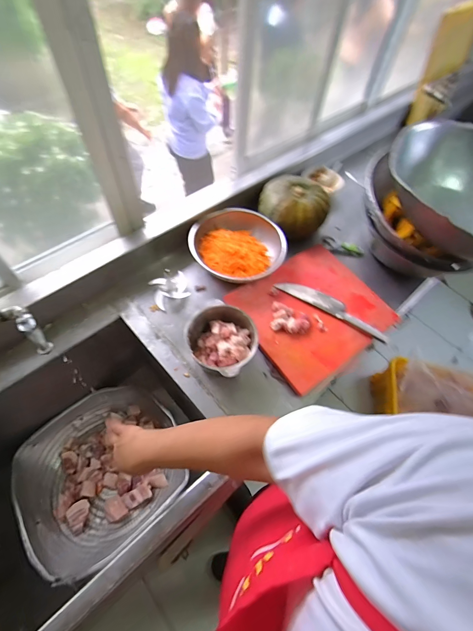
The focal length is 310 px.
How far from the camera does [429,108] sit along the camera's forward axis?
147.1cm

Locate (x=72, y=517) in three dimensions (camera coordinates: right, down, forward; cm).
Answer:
(-47.5, 58.4, 89.7)

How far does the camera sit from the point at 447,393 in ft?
4.219

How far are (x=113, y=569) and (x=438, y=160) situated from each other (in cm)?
130.4

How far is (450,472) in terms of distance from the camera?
0.198 m

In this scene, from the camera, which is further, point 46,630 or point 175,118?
point 175,118

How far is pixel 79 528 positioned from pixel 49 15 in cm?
116.6

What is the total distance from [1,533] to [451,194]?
5.389ft

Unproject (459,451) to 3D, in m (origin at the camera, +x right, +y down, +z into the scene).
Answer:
(0.149, 0.091, 0.207)

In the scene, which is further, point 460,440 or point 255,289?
point 255,289

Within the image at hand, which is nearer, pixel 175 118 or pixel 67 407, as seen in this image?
pixel 67 407

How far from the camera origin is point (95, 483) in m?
0.951

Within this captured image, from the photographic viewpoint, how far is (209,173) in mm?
2634

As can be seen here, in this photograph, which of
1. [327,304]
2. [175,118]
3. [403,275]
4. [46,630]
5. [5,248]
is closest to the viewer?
[46,630]

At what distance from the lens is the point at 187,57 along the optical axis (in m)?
1.854

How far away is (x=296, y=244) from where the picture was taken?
3.153 ft

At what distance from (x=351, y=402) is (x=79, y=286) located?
1.392 meters

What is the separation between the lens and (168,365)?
0.793 m

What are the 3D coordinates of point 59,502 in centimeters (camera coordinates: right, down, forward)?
(-51.7, 54.8, 90.7)

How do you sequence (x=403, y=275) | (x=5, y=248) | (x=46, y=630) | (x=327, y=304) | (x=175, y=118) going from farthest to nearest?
(x=175, y=118) > (x=5, y=248) > (x=403, y=275) > (x=327, y=304) > (x=46, y=630)

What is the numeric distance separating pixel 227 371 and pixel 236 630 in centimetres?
47.4

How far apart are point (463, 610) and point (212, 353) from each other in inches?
24.97

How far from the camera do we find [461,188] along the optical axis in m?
0.943
